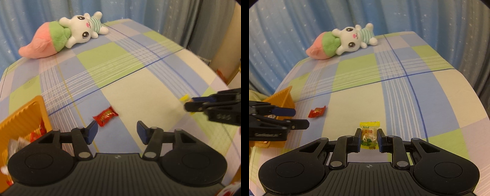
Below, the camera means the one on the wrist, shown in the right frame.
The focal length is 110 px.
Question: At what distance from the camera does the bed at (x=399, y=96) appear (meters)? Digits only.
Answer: 0.252

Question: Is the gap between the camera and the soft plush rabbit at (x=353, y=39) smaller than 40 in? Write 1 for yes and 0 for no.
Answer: 1

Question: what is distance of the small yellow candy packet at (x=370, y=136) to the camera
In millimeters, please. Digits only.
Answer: 136

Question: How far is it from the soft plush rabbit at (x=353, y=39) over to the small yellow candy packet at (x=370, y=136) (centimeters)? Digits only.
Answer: 42.9

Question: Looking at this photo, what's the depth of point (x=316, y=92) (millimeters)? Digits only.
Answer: 346

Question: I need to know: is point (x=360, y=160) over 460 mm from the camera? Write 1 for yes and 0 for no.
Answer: 0

